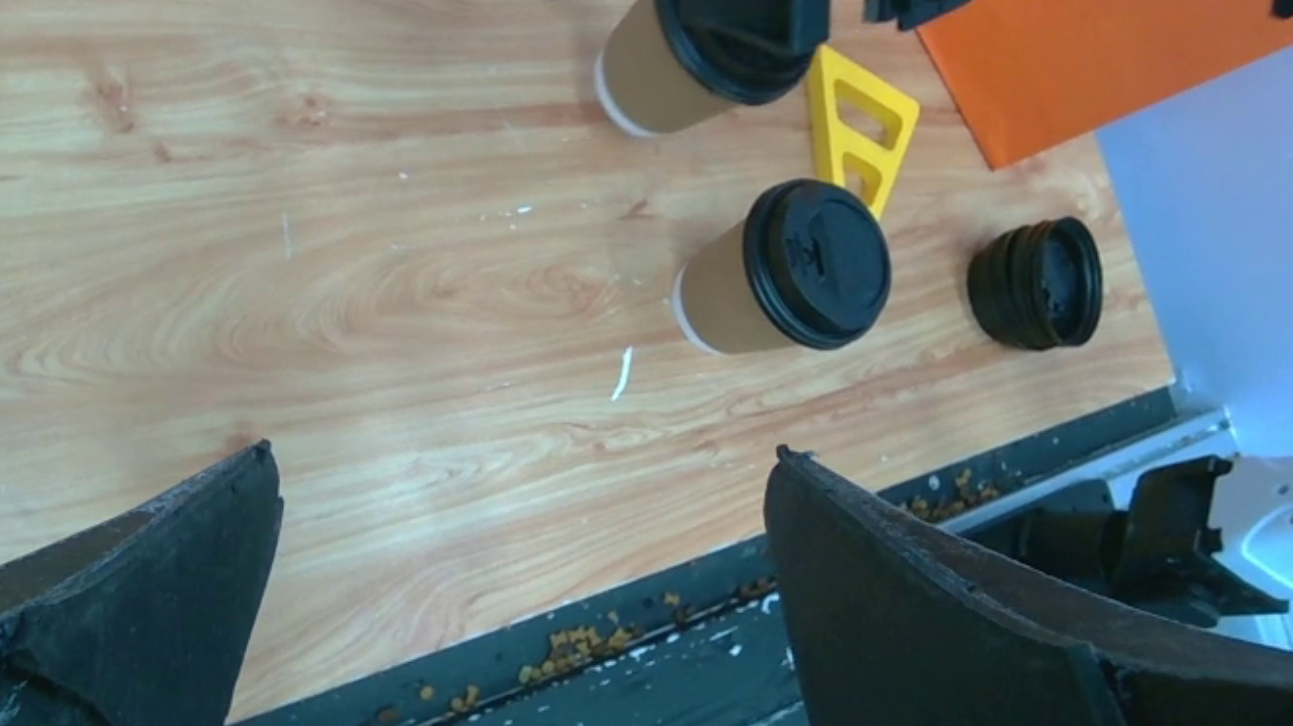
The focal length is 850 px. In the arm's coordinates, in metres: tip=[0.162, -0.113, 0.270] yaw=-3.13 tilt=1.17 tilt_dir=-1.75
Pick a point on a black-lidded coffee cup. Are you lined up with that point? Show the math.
Black-lidded coffee cup: pixel (781, 284)
Where the gripper would land, going straight down: (283, 530)
Gap right in the image: about 0.212 m
Gap up in the image: about 0.120 m
Image right, in the arm's axes = (cos(yaw), sin(yaw)) = (cos(-3.13), sin(-3.13)) = (-1.000, -0.012)
Image up, in the arm's axes = (-sin(yaw), cos(yaw)) = (0.012, -1.000)
Move = gap right * image right + gap up * image up = 0.212 * (-1.000, -0.012) + 0.120 * (0.012, -1.000) = (-0.211, -0.123) m
Target = tip + move = (0.162, -0.113) + (-0.211, -0.123) = (-0.049, -0.236) m
Distance to move = sqrt((-0.211)^2 + (-0.123)^2) = 0.244 m
Lined up (within 0.02 m)? 0.244 >= 0.02, so no
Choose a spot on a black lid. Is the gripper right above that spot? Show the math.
Black lid: pixel (816, 249)
Where the gripper would land, going straight down: (283, 530)
Gap right in the image: about 0.236 m
Gap up in the image: about 0.141 m
Image right, in the arm's axes = (cos(yaw), sin(yaw)) = (cos(-3.13), sin(-3.13)) = (-1.000, -0.012)
Image up, in the arm's axes = (-sin(yaw), cos(yaw)) = (0.012, -1.000)
Move = gap right * image right + gap up * image up = 0.236 * (-1.000, -0.012) + 0.141 * (0.012, -1.000) = (-0.234, -0.144) m
Target = tip + move = (0.162, -0.113) + (-0.234, -0.144) = (-0.072, -0.257) m
Distance to move = sqrt((-0.234)^2 + (-0.144)^2) = 0.275 m
Lined up (within 0.02 m)? 0.275 >= 0.02, so no
